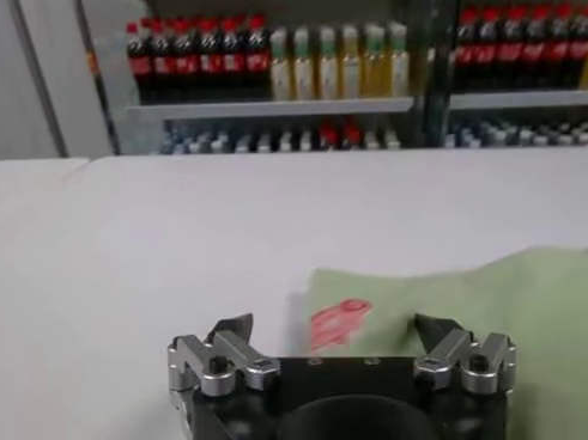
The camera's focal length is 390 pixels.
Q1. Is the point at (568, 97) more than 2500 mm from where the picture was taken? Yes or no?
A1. No.

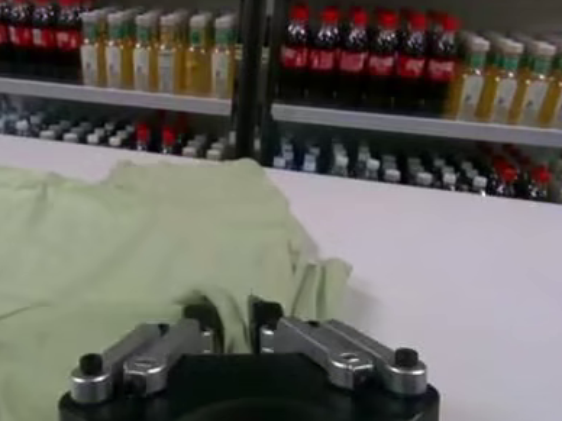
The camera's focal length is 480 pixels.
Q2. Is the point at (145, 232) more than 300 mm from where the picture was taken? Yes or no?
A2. Yes.

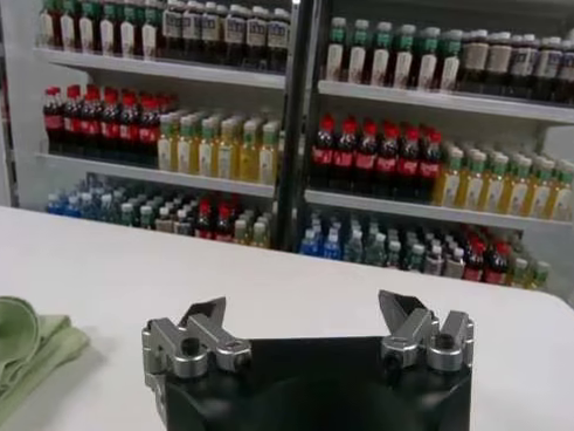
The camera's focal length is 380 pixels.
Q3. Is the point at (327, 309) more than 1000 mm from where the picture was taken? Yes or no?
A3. No.

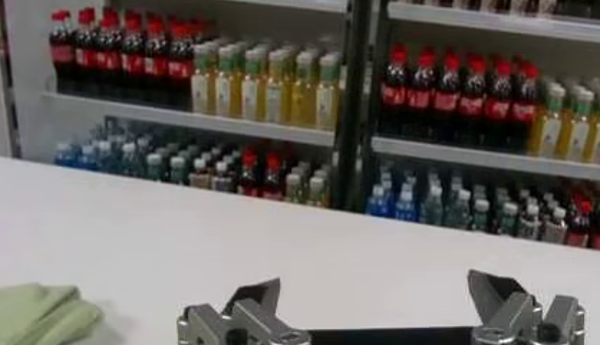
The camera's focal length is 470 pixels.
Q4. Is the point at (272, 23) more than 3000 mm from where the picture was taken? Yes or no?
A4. No.

